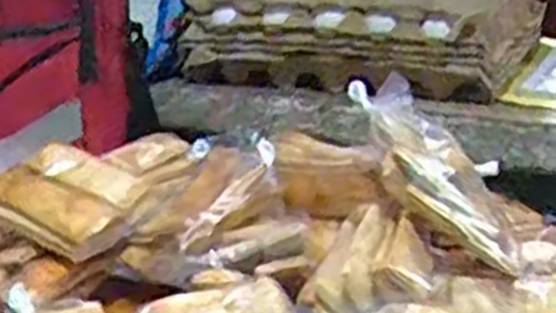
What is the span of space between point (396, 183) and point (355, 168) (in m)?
0.088

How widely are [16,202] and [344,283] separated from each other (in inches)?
8.96

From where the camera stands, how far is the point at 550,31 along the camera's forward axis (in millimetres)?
1013

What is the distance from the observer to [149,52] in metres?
0.811

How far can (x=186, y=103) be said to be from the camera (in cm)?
82.8

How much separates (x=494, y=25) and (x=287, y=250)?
1.146 feet

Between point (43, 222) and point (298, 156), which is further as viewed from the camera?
point (298, 156)

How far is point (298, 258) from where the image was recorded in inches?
22.50

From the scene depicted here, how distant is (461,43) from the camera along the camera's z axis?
723mm

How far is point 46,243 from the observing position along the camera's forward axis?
1.969 ft

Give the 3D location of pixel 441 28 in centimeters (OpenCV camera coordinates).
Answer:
(13.1, -10.2, 72.3)

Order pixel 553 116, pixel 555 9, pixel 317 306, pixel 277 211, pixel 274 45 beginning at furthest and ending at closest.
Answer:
pixel 555 9 → pixel 274 45 → pixel 553 116 → pixel 277 211 → pixel 317 306

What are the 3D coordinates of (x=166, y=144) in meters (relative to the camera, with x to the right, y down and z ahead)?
(-0.087, -0.009, 0.721)

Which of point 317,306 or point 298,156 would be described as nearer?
point 317,306

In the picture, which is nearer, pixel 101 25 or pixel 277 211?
pixel 277 211

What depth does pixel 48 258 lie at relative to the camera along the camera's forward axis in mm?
602

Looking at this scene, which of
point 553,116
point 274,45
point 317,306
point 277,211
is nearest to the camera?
point 317,306

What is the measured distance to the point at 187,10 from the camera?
81.7cm

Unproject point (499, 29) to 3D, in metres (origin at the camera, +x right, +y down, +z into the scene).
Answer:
(0.200, -0.115, 0.817)

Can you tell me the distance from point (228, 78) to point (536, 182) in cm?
28.4

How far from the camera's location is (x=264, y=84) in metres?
0.813

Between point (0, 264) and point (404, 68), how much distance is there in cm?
35.3

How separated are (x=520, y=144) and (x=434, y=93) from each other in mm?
85
